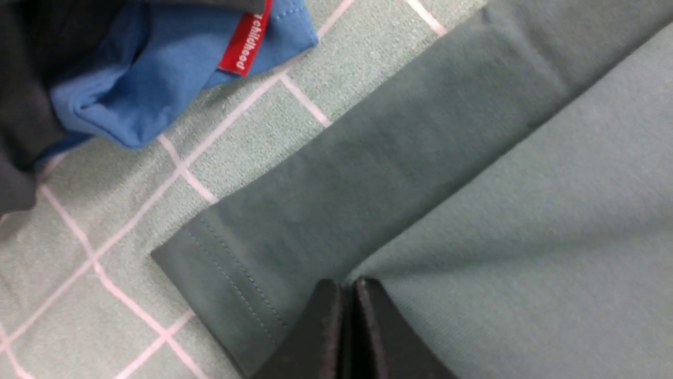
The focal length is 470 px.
Give me the depth of the point at (190,28).
0.151 m
Estimate the distance from the camera to the red label at (244,36).
0.155 m
Tell me which of the point at (317,311) and the point at (574,40) sits nearer to the lens.
The point at (317,311)
Estimate how far the point at (574,40) lies from the red label at (244,36) in the physical scene.
0.103 m
What is the depth value of the point at (23,40)?
0.129 m
Range to the point at (631,225)?
0.134 m
